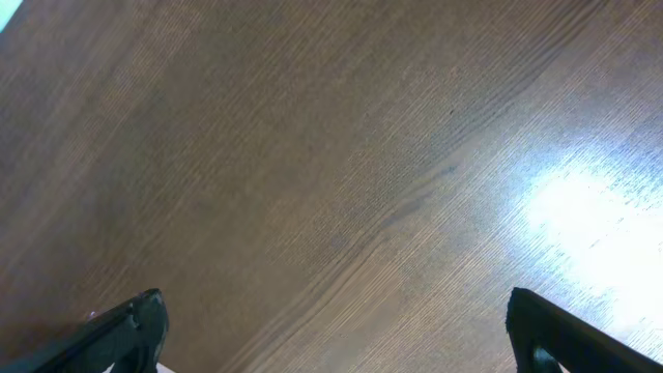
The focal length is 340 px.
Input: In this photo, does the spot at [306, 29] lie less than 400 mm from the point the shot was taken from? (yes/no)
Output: Yes.
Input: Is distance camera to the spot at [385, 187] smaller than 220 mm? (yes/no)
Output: No.
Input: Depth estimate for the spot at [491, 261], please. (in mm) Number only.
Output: 328
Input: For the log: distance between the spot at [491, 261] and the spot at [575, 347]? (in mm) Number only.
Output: 284
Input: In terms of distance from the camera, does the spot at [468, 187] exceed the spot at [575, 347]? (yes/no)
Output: Yes.
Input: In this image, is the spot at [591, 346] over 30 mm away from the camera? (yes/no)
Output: Yes.
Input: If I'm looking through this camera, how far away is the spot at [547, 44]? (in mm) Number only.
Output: 306
